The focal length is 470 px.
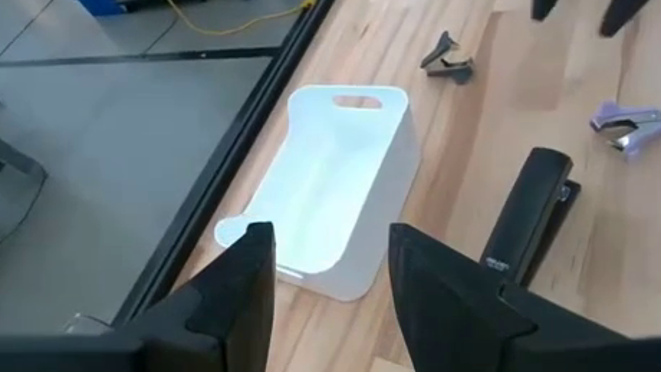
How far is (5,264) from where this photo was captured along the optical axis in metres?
2.261

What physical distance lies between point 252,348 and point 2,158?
3.106 m

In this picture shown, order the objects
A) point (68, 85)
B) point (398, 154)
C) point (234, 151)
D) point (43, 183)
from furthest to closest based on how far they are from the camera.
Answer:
point (68, 85)
point (43, 183)
point (234, 151)
point (398, 154)

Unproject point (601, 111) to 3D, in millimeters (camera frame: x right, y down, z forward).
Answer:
(233, -65, 418)

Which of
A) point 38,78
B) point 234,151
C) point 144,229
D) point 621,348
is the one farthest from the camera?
point 38,78

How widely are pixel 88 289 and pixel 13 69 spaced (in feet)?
9.740

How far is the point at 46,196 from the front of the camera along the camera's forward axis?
2490 millimetres

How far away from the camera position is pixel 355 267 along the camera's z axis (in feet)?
1.287

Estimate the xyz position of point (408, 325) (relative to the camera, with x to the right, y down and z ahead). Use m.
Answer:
(0.015, 0.028, 0.095)

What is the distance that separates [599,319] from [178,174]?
201.7 cm

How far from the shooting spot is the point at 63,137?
279.0 cm

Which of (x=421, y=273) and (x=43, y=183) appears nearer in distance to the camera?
(x=421, y=273)

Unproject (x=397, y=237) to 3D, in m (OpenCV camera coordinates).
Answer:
(0.014, 0.011, 0.102)

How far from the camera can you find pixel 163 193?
2.108 m

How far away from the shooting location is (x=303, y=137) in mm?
518

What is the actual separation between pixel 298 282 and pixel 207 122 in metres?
1.991

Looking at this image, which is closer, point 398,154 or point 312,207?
point 398,154

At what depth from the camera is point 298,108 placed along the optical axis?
0.503 metres

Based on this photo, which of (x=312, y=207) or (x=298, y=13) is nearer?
(x=312, y=207)

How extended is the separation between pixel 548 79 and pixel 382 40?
0.222m

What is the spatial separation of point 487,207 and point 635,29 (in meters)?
0.241

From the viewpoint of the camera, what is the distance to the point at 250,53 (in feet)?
8.170

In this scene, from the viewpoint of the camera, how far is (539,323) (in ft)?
0.212
